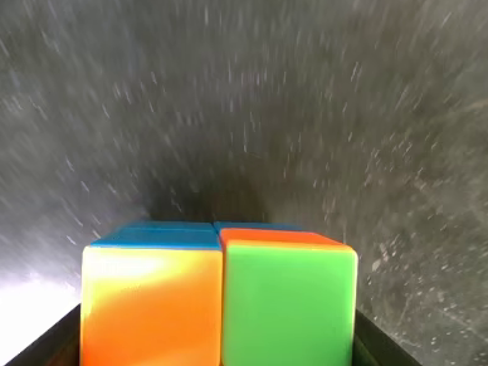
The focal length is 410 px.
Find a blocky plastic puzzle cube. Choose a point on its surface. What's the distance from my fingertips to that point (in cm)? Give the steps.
Where the fingertips would meet: at (220, 307), depth ~ 9.9 cm
Blocky plastic puzzle cube: at (159, 336), depth ~ 7.7 cm
Forward = object depth - fingertip depth = 7.7 - 9.9 = -2.2 cm
Right of the fingertips ~ -1.2 cm
Down from the fingertips ~ -0.2 cm
Straight-line distance = sqrt(forward**2 + right**2 + down**2) = sqrt((-2.2)**2 + (-1.2)**2 + (-0.2)**2) = 2.5 cm
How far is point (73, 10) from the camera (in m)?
0.14
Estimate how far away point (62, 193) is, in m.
0.14
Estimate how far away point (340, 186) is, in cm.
14.7
